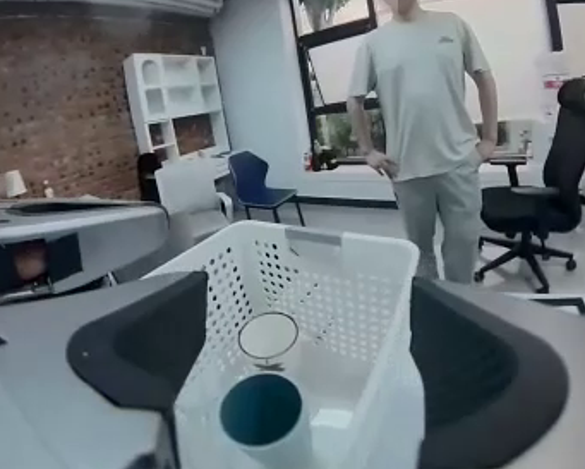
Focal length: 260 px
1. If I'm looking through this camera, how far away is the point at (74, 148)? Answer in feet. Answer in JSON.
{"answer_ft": 6.1}
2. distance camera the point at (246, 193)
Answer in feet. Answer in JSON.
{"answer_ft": 7.4}
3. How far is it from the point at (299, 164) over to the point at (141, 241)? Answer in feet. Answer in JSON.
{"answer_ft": 9.3}
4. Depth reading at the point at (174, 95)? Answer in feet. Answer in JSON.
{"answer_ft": 7.6}
